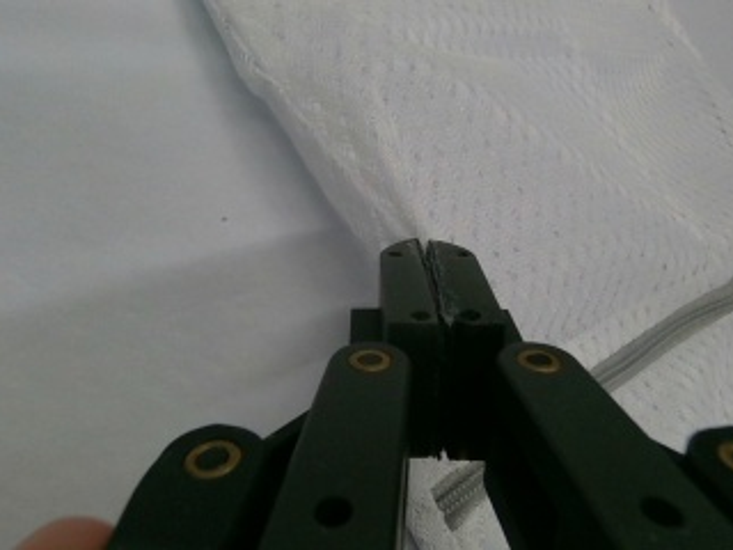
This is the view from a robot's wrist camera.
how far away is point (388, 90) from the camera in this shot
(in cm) ~18 cm
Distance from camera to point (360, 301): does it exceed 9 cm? Yes
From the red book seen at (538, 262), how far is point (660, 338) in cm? Not in the image
